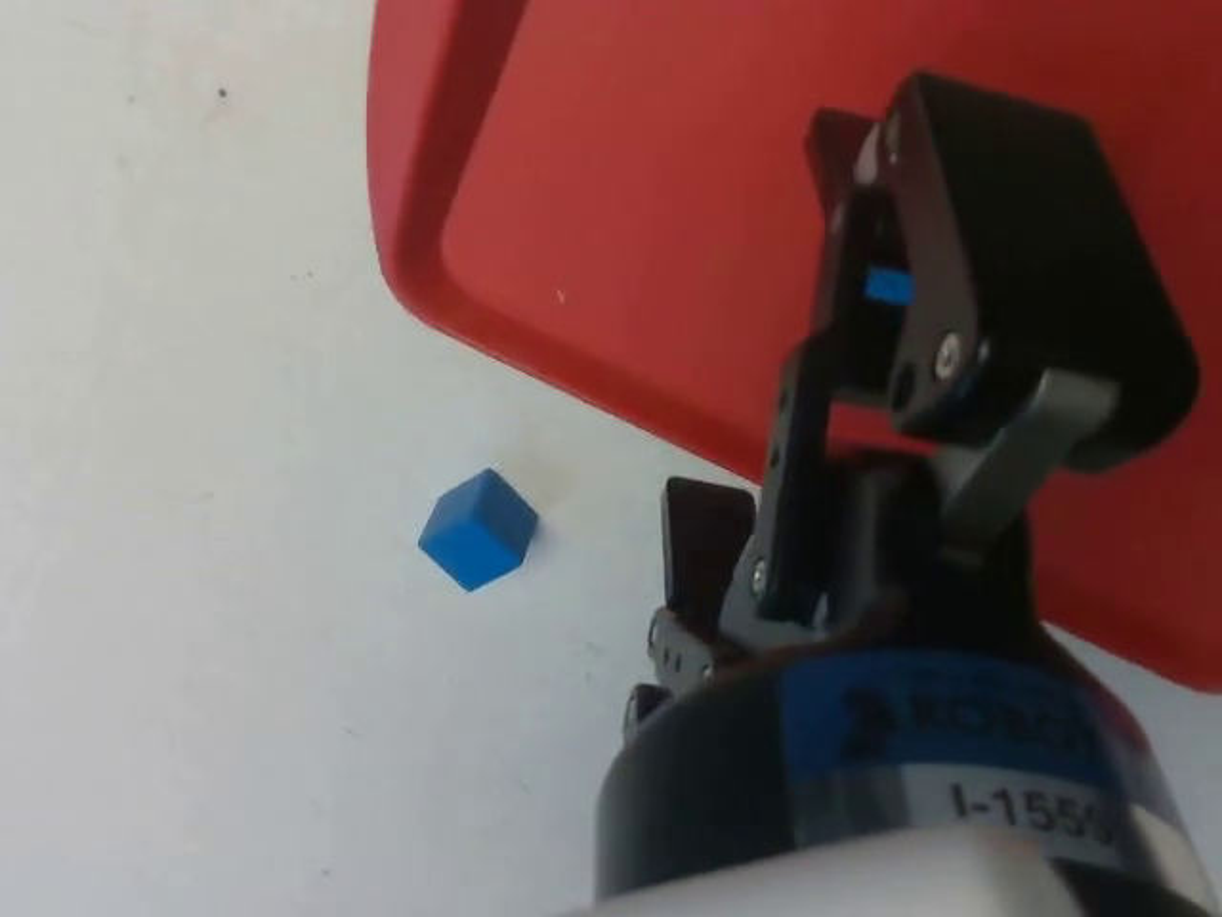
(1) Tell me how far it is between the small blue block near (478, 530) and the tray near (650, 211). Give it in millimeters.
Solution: 131 mm.
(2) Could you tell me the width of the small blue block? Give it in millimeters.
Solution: 39 mm.
